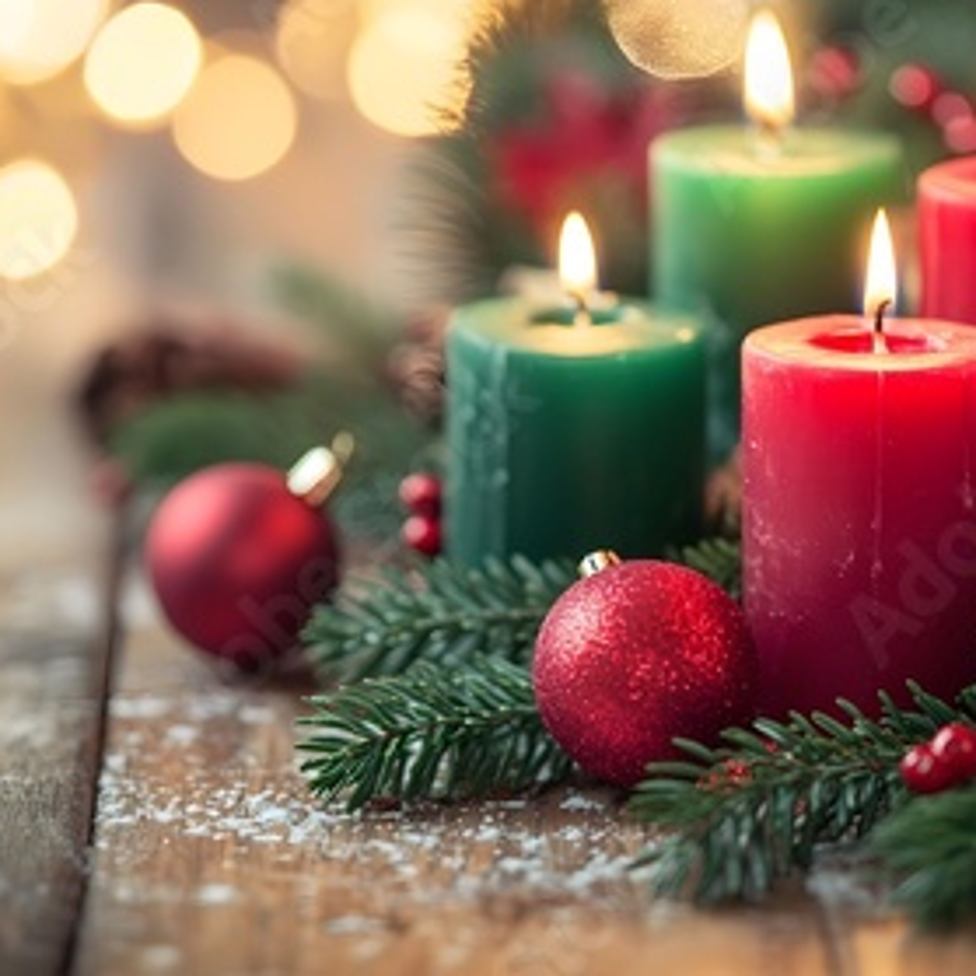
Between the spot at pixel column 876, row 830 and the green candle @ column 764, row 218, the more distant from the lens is the green candle @ column 764, row 218.
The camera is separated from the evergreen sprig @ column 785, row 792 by 106.1 cm.
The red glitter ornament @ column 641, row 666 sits 109.5 cm from the camera.
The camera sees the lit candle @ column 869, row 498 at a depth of 109.0 cm.
